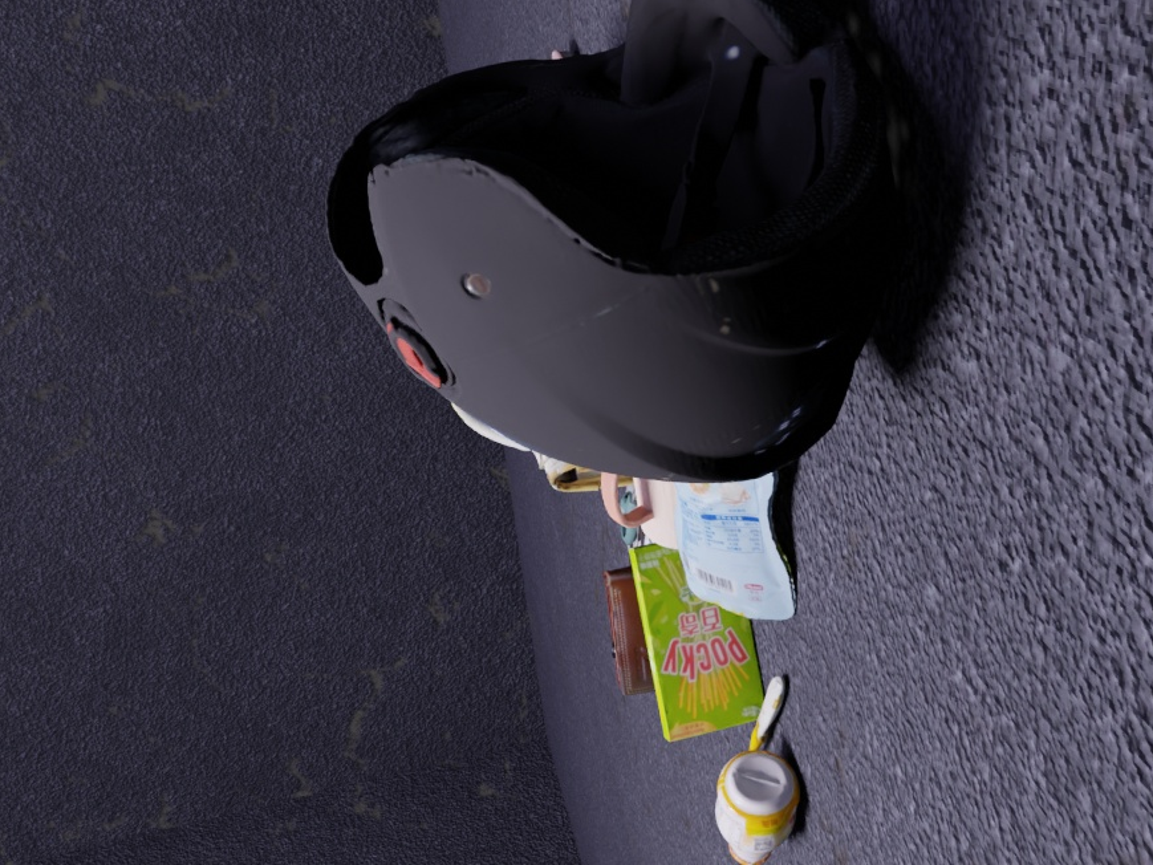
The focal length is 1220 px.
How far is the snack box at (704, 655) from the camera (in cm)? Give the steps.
Edges: (656, 546), (693, 737)
True size: about 15.7 cm
Size in the image = sqrt((693 - 656)^2 + (737 - 546)^2) = 195 px
Distance from the camera = focal length * true size / size in the image = 1220 * 15.7 / 195 = 98.2 cm
